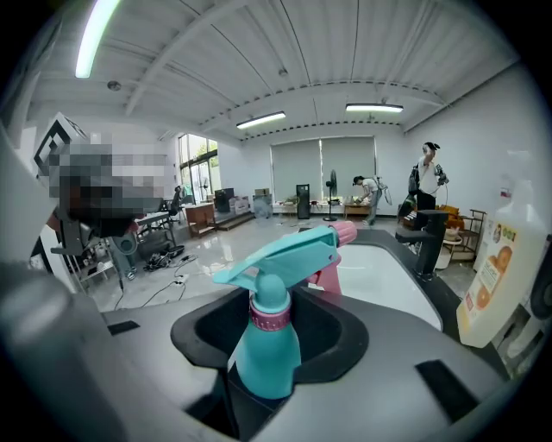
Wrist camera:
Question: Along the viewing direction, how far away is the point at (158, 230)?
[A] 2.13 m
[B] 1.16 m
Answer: [A] 2.13 m

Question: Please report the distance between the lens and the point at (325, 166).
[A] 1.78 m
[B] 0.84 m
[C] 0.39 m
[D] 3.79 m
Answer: [D] 3.79 m

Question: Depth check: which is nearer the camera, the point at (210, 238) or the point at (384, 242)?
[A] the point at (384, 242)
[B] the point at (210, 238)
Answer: [A] the point at (384, 242)

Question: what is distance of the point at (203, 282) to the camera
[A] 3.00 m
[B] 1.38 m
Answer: [B] 1.38 m

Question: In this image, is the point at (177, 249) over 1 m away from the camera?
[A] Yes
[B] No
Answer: [A] Yes

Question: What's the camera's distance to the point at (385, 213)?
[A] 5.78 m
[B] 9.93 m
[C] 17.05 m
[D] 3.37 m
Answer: [D] 3.37 m

